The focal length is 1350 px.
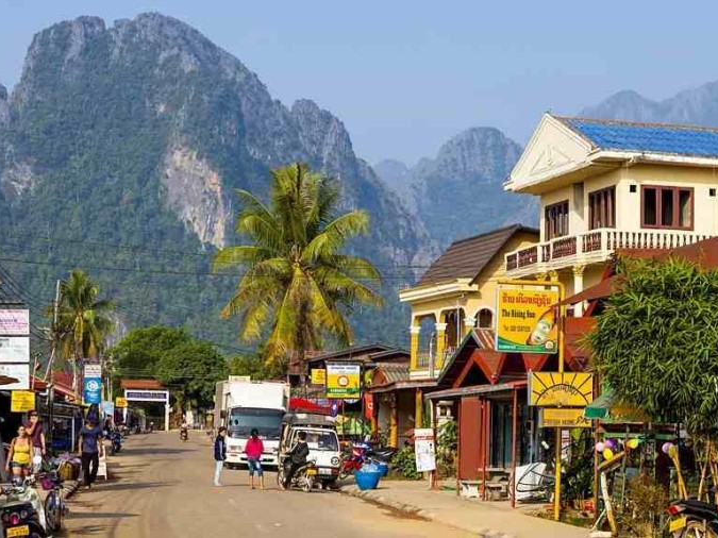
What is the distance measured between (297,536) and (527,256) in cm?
2404

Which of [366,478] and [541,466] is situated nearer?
[541,466]

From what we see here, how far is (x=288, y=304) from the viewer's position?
53.1 metres

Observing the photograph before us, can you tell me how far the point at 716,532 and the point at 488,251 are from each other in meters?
32.1

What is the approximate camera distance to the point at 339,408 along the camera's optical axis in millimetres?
61499

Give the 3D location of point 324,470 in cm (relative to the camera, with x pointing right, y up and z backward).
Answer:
(-94, -559, -3746)

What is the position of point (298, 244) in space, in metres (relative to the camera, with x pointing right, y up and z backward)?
(-2.44, 1.01, -54.33)

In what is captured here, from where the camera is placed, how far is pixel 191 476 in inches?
1707

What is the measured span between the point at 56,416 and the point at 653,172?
2947 cm

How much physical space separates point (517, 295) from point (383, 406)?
111 feet

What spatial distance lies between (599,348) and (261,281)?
32528mm

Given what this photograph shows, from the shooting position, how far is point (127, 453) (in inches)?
2727

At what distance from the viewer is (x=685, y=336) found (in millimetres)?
20579

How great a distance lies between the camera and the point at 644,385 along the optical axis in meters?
20.8

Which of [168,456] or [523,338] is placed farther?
[168,456]

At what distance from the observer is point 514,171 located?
156ft

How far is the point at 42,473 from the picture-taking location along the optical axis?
2086 centimetres

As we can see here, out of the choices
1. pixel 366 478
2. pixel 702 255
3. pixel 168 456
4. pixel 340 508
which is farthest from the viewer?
pixel 168 456

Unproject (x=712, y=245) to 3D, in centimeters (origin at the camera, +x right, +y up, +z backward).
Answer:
(647, 44, -2492)

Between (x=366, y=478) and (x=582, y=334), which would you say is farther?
(x=366, y=478)

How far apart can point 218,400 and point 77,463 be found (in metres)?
30.3

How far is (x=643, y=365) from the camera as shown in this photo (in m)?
21.0

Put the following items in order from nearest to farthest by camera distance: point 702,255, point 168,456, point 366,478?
point 702,255 < point 366,478 < point 168,456
